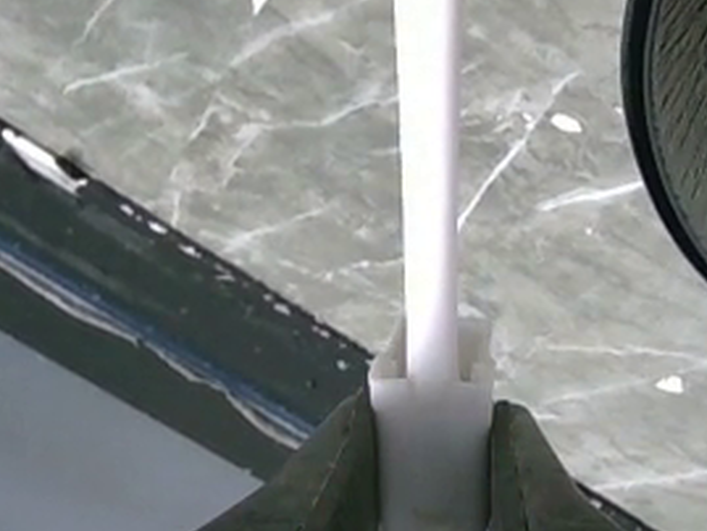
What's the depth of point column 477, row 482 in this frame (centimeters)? 13.3 centimeters
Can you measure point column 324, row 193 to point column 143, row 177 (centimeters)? 6.7 centimeters
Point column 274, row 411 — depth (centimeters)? 42.3 centimeters
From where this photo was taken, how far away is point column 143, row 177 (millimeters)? 355 millimeters
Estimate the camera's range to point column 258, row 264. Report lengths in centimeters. 36.5 centimeters
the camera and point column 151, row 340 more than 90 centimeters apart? no
